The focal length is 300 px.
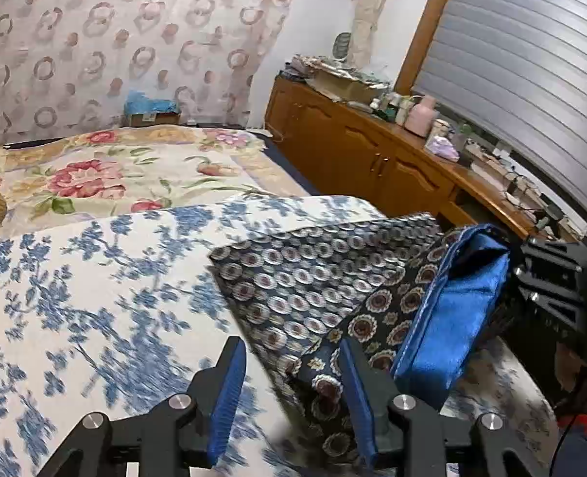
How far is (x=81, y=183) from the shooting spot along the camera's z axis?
0.756m

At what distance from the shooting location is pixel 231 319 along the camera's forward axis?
0.225 m

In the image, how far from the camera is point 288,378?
18.0 cm

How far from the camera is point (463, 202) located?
3.807 ft

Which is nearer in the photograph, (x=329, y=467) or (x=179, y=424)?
(x=179, y=424)

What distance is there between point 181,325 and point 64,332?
0.094 m

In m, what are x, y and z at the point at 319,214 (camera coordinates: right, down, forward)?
(0.034, -0.032, 0.394)

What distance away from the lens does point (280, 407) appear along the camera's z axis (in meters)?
0.177

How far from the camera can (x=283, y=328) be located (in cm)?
21.0

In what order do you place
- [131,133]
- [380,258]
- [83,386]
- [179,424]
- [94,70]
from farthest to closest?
[94,70], [131,133], [380,258], [83,386], [179,424]

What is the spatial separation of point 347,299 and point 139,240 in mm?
202

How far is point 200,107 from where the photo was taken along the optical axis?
1.838m

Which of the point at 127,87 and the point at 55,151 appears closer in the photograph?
the point at 55,151

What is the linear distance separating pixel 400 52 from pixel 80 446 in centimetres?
217.2

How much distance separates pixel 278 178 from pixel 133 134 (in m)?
0.656

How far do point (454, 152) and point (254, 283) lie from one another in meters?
1.411

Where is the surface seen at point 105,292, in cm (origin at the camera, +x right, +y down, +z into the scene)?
(-15.1, 3.9, 20.3)

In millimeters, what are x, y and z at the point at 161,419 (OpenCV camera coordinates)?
(-36, 47, 64)

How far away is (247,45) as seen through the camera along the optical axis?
1.700 m

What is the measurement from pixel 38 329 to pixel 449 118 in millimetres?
1922

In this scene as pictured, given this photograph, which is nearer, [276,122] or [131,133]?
[131,133]

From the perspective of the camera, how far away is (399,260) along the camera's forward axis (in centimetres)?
32.5

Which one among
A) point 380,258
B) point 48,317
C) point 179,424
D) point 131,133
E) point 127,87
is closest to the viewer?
point 179,424
